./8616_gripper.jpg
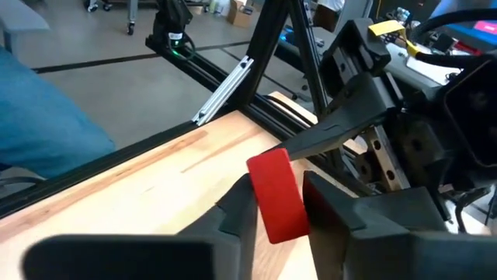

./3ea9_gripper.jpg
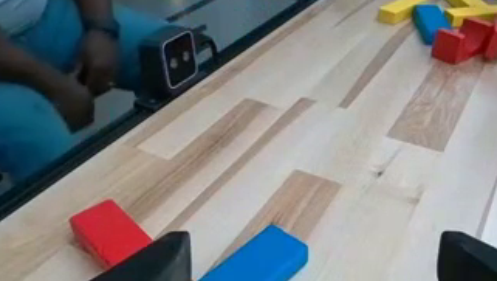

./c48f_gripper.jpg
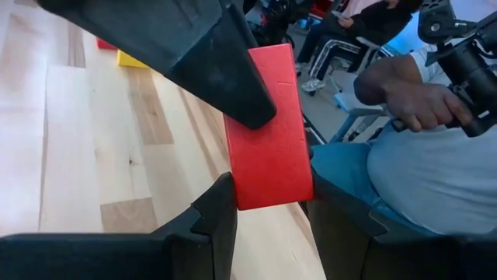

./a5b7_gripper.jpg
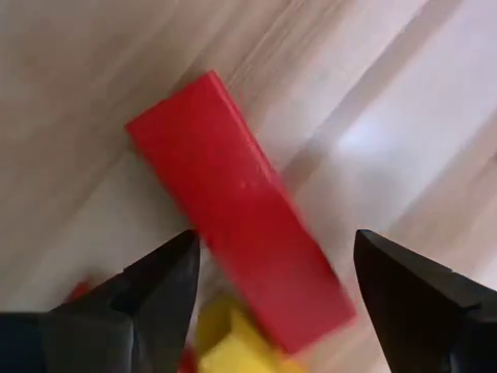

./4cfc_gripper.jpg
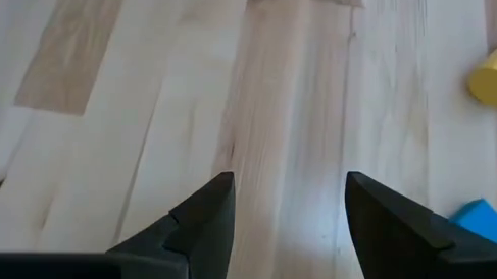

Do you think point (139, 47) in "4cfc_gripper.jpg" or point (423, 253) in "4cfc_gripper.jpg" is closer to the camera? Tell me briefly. Point (423, 253) in "4cfc_gripper.jpg".
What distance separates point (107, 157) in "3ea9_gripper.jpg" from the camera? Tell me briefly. Depth: 386 millimetres.
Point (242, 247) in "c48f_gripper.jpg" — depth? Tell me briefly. 263 millimetres or so.
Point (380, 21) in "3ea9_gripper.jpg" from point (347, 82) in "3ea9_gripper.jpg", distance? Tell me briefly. Looks like 173 millimetres.
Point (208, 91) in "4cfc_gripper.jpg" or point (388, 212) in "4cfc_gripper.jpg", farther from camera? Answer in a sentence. I'd go with point (208, 91) in "4cfc_gripper.jpg".
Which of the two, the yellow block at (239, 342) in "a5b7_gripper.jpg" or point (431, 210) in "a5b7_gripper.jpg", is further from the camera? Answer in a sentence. Point (431, 210) in "a5b7_gripper.jpg", it's more distant.
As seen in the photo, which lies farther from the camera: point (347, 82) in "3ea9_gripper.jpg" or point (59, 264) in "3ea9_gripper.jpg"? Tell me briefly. Point (347, 82) in "3ea9_gripper.jpg".
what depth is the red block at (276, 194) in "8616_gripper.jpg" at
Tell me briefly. About 85 millimetres from the camera.
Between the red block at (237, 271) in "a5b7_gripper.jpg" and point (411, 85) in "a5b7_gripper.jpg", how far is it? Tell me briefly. About 82 millimetres apart.
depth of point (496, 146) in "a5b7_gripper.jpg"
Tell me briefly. Maybe 118 millimetres.
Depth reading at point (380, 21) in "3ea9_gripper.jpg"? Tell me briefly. 610 millimetres from the camera.
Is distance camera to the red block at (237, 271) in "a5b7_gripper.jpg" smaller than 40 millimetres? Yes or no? No
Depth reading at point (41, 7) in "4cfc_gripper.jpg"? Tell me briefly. Approximately 235 millimetres.
